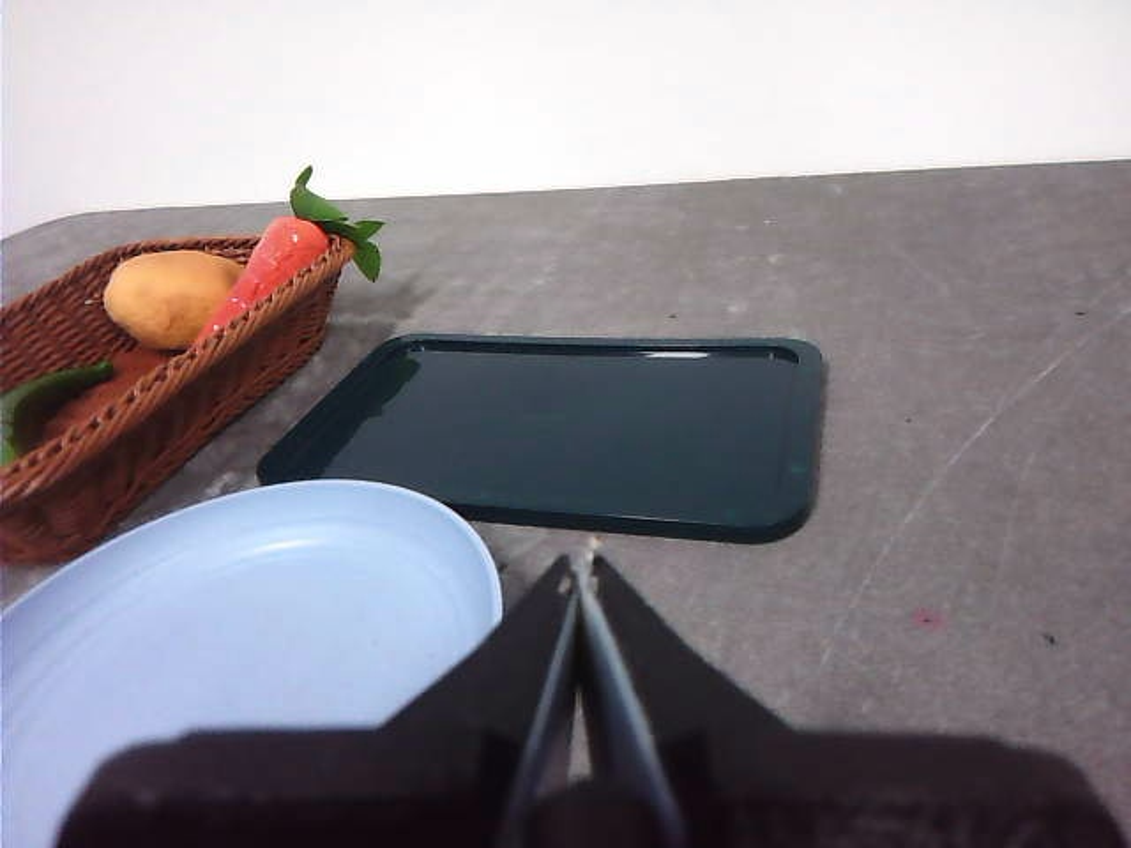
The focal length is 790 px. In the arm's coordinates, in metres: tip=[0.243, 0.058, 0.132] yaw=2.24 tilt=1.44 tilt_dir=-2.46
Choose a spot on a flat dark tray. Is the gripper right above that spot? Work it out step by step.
Flat dark tray: at (584, 430)
Spot straight below the gripper: below the picture
Offset right in the picture ≈ -0.007 m
Offset up in the picture ≈ 0.239 m
Picture right, in the arm's axes = (cos(yaw), sin(yaw)) = (cos(2.24), sin(2.24)) = (-0.620, 0.784)
Picture up, in the arm's axes = (-sin(yaw), cos(yaw)) = (-0.784, -0.620)
Move = offset right × picture right + offset up × picture up = -0.007 × (-0.620, 0.784) + 0.239 × (-0.784, -0.620) = (-0.183, -0.154) m
Target = tip + move = (0.243, 0.058) + (-0.183, -0.154) = (0.060, -0.096) m
Length of the move = √((-0.183)² + (-0.154)²) = 0.239 m
Lined up (within 0.02 m)? 0.239 ≥ 0.02, so no
